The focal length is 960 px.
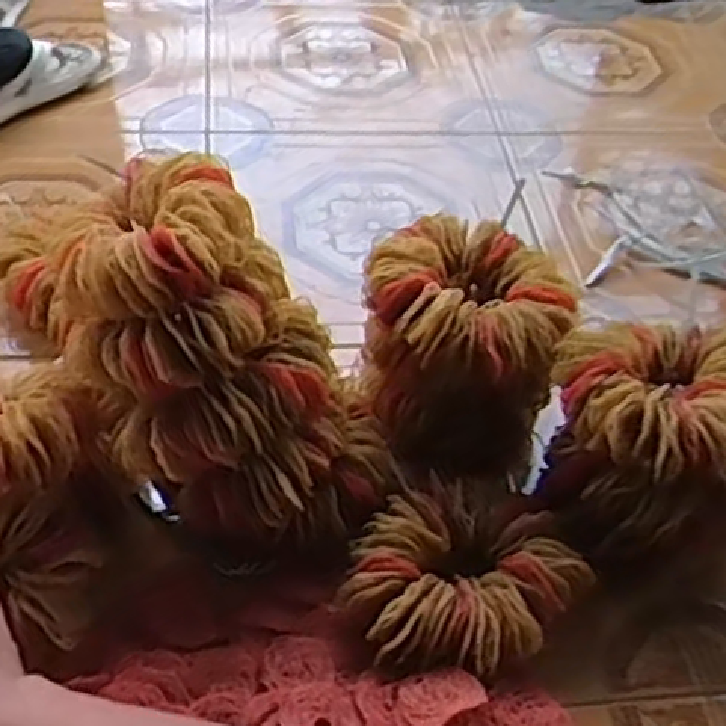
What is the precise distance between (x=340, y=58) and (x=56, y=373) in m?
0.798

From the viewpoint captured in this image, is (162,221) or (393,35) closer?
(162,221)

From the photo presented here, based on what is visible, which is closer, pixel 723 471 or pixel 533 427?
pixel 723 471

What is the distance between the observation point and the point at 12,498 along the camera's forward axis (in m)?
0.731

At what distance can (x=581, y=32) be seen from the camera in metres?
1.437

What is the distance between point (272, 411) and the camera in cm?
73.8

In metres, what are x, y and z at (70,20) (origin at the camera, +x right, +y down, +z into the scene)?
(-0.435, -0.509, 1.411)

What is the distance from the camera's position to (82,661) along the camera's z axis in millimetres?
736

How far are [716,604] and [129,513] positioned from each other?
1.646 feet

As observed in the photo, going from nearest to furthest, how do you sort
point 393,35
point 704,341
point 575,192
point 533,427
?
point 704,341 < point 533,427 < point 575,192 < point 393,35

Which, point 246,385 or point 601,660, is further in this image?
point 601,660

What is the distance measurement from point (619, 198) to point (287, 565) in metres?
0.659

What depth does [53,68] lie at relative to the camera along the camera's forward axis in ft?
4.165

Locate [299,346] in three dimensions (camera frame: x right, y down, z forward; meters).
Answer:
(-0.050, -0.013, 0.765)

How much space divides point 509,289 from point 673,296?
1.076 feet

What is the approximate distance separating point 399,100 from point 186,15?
0.377m

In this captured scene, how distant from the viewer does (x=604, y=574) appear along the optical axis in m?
0.818

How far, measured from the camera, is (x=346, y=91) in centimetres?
134.3

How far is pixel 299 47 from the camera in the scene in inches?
55.47

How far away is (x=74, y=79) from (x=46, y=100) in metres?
0.056

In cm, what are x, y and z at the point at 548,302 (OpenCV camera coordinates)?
(15.5, -5.1, 80.3)

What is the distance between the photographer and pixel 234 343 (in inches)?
27.64

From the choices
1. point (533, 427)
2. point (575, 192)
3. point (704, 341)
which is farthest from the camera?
point (575, 192)
